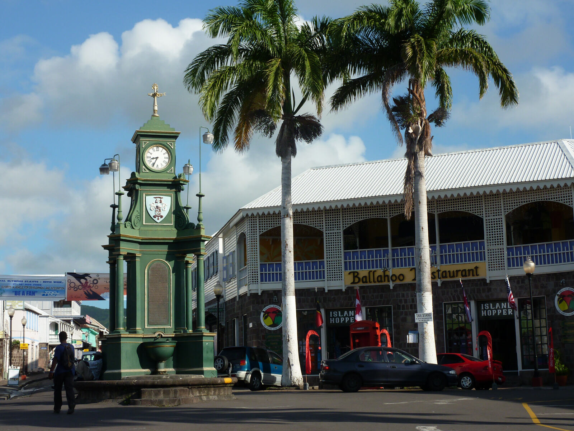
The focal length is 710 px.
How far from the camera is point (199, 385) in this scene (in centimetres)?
1622

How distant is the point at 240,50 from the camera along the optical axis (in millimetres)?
24156

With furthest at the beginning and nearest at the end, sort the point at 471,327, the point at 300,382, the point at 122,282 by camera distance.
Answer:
the point at 471,327, the point at 300,382, the point at 122,282

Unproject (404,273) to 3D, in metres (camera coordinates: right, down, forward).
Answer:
(4.83, 2.39, 29.42)

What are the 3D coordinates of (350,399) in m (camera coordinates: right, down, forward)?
(1.46, 4.24, 16.44)

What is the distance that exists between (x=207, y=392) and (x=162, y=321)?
9.02ft

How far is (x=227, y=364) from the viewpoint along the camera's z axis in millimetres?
21828

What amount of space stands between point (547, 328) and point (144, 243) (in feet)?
54.0

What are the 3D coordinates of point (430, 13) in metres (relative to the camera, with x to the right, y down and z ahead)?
(4.76, -6.69, 23.66)

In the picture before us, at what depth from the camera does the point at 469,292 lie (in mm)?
28484

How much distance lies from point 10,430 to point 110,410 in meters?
3.67

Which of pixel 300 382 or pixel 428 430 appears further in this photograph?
pixel 300 382

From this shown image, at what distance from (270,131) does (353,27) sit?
14.8 feet

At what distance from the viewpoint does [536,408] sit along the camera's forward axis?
1346 cm

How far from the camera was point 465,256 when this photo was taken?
28.8 m

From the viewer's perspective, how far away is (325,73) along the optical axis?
25.0 meters

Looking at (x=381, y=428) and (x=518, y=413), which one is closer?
(x=381, y=428)

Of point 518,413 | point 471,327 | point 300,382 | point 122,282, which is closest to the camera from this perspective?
point 518,413

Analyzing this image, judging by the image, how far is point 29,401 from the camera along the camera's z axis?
19344 mm

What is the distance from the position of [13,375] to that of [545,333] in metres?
23.3

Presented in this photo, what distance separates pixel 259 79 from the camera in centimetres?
2442

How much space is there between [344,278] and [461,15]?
11731 mm

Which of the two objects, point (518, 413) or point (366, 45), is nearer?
point (518, 413)
